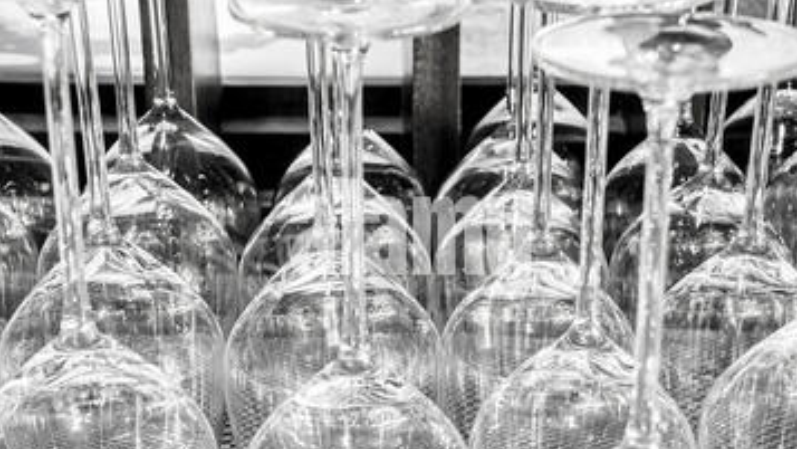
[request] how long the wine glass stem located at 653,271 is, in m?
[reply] 0.090 metres
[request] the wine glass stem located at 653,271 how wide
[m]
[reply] 0.007 metres
